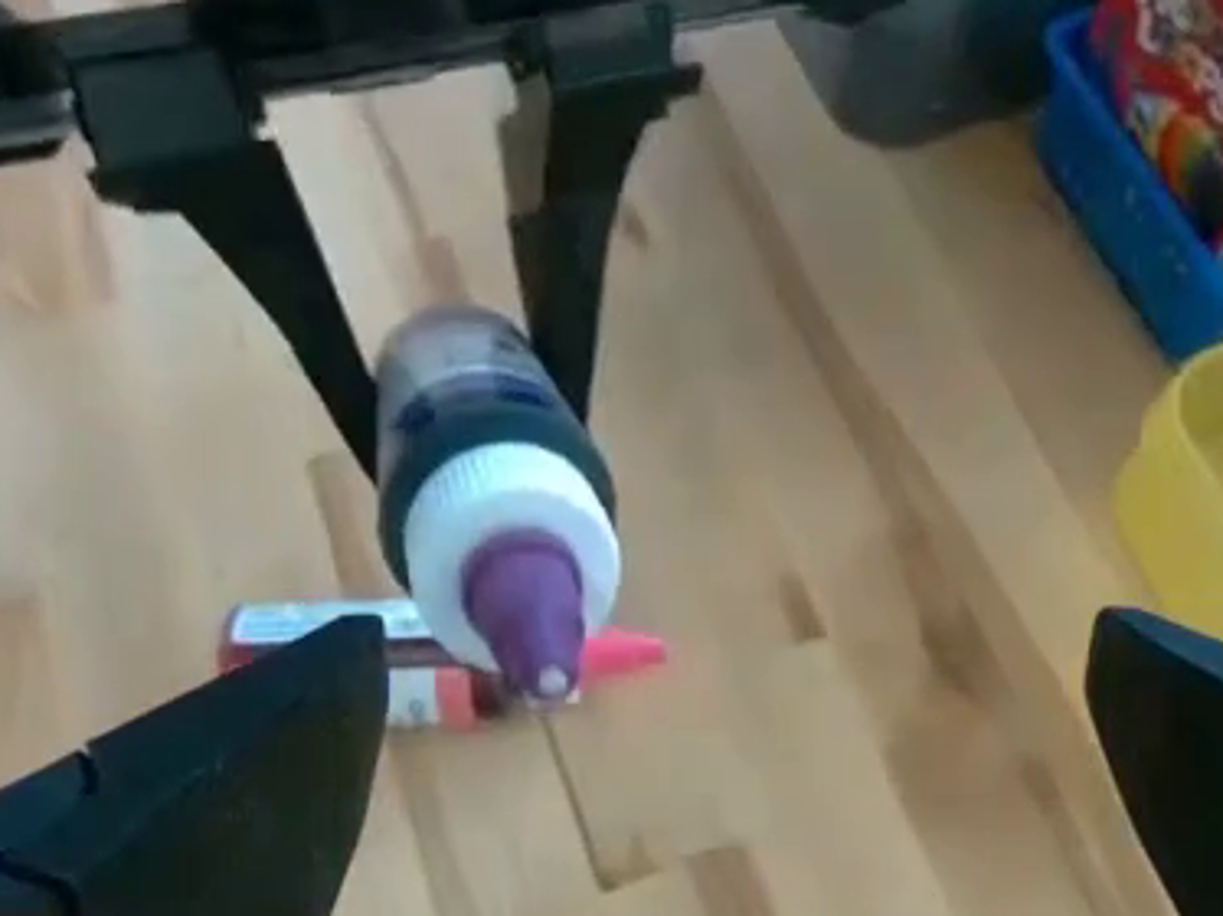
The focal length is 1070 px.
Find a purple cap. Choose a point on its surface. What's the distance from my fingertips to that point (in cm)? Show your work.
Where the fingertips would meet: pixel (764, 674), depth ≈ 10.9 cm
Purple cap: pixel (521, 587), depth ≈ 13.0 cm
Ahead = object depth − fingertip depth = 13.0 − 10.9 = 2.1 cm
Right of the fingertips ≈ -2.8 cm
Down from the fingertips ≈ -0.7 cm
Straight-line distance = √(ahead² + right² + down²) = √(2.1² + (-2.8)² + (-0.7)²) = 3.6 cm
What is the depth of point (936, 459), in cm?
33.9
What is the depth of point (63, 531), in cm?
33.0
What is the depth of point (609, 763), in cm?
30.7
